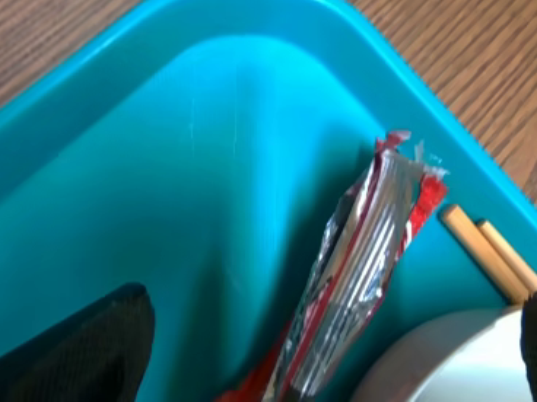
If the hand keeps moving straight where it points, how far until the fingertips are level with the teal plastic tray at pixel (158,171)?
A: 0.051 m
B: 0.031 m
A

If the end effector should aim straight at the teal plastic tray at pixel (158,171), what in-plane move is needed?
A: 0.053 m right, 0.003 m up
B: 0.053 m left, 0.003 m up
B

